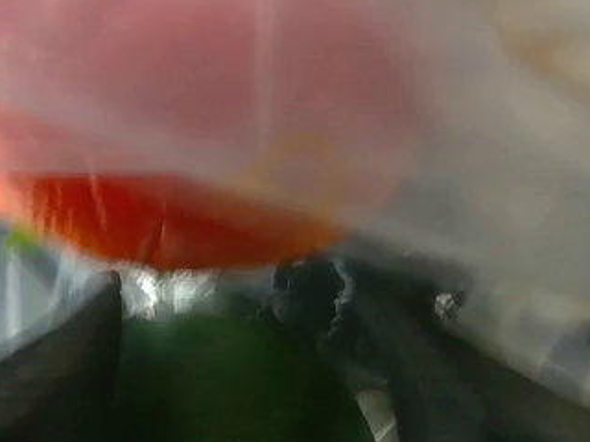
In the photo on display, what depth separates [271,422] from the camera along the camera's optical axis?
0.380 feet

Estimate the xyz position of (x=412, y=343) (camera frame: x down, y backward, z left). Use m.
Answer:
(0.018, -0.106, -0.017)

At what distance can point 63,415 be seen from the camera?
82mm

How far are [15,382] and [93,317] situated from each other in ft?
0.086

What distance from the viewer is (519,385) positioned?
0.090m

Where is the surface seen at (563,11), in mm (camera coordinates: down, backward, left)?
(-30, -103, -38)

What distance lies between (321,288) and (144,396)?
0.051m

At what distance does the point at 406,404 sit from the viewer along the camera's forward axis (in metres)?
0.104

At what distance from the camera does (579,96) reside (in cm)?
10.8

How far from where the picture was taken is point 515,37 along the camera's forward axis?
0.359 ft

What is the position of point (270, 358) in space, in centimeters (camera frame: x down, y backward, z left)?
(2.3, -12.2, 0.4)

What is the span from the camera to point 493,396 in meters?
0.085

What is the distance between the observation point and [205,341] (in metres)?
0.123

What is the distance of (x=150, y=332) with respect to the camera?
126 mm
